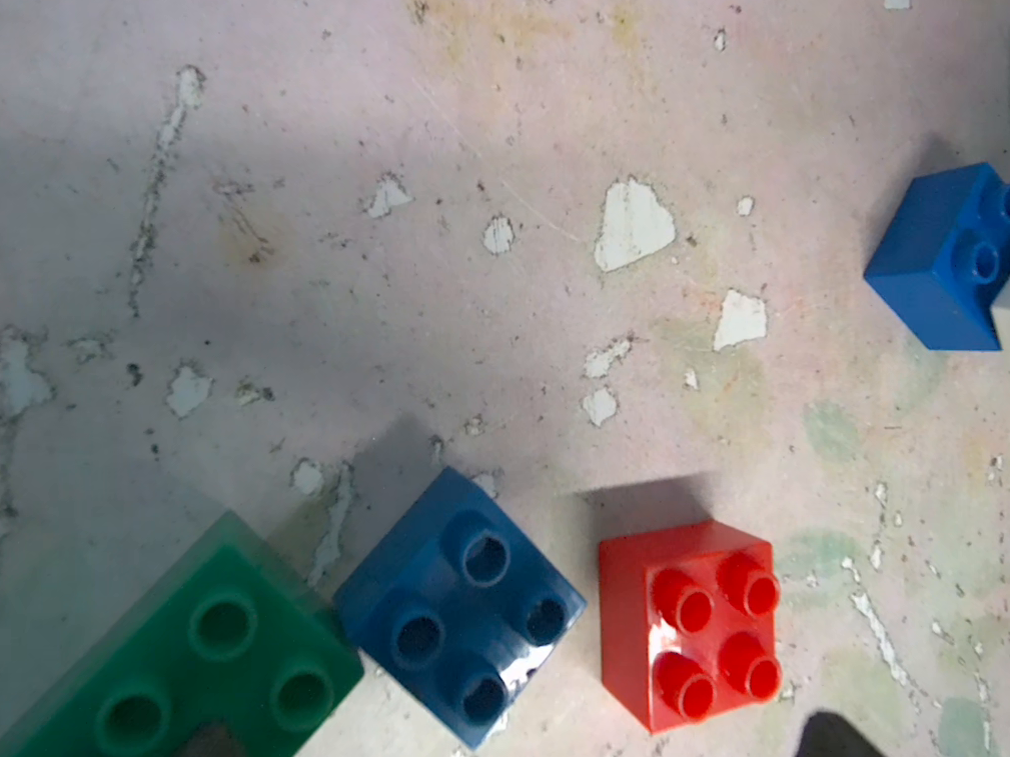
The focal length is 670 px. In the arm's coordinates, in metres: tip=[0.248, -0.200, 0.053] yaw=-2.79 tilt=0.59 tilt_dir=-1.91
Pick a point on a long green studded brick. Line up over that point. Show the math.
Long green studded brick: pixel (229, 648)
Where the gripper would land: (474, 664)
Gap right in the image ≈ -0.037 m
Gap up in the image ≈ 0.009 m
Image right, in the arm's axes = (cos(yaw), sin(yaw)) = (cos(-2.79), sin(-2.79)) = (-0.939, -0.344)
Image up, in the arm's axes = (-sin(yaw), cos(yaw)) = (0.344, -0.939)
Move = gap right * image right + gap up * image up = -0.037 * (-0.939, -0.344) + 0.009 * (0.344, -0.939) = (0.038, 0.004) m
New position = tip + move = (0.248, -0.200) + (0.038, 0.004) = (0.286, -0.196) m
Length of the move = sqrt(0.038^2 + 0.004^2) = 0.038 m
Already lined up (within 0.02 m)? 0.038 >= 0.02, so no
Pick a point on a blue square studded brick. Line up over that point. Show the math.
Blue square studded brick: pixel (455, 603)
Where the gripper would land: (474, 664)
Gap right in the image ≈ -0.002 m
Gap up in the image ≈ 0.009 m
Image right, in the arm's axes = (cos(yaw), sin(yaw)) = (cos(-2.79), sin(-2.79)) = (-0.939, -0.344)
Image up, in the arm's axes = (-sin(yaw), cos(yaw)) = (0.344, -0.939)
Move = gap right * image right + gap up * image up = -0.002 * (-0.939, -0.344) + 0.009 * (0.344, -0.939) = (0.005, -0.008) m
New position = tip + move = (0.248, -0.200) + (0.005, -0.008) = (0.253, -0.208) m
Length of the move = sqrt(0.005^2 + (-0.008)^2) = 0.009 m
Already lined up (within 0.02 m)? 0.009 < 0.02, so yes
